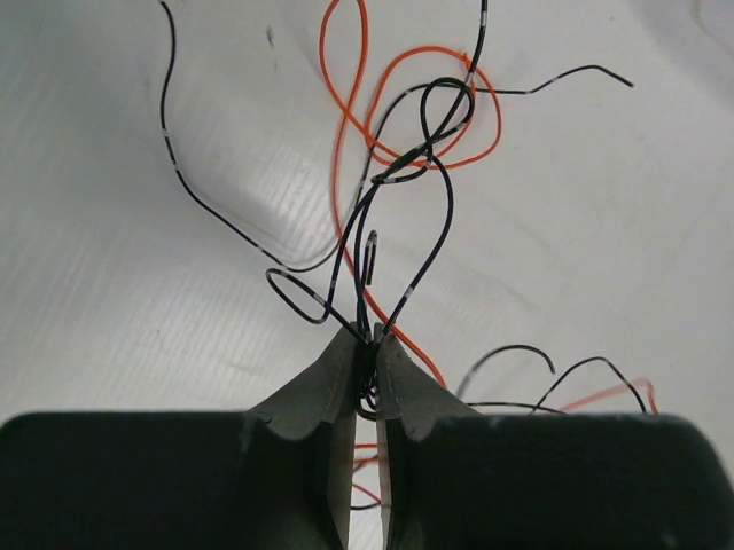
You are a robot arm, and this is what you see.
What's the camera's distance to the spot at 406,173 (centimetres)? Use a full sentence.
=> The spot at 406,173 has a depth from the camera of 21.5 centimetres.
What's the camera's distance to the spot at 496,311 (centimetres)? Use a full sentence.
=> The spot at 496,311 has a depth from the camera of 26.6 centimetres.
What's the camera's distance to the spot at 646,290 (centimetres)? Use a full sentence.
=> The spot at 646,290 has a depth from the camera of 31.5 centimetres.
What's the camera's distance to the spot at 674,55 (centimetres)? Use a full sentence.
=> The spot at 674,55 has a depth from the camera of 25.4 centimetres.
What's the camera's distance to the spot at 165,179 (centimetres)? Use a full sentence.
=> The spot at 165,179 has a depth from the camera of 17.6 centimetres.
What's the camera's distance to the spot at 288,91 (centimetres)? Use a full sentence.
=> The spot at 288,91 has a depth from the camera of 18.3 centimetres.
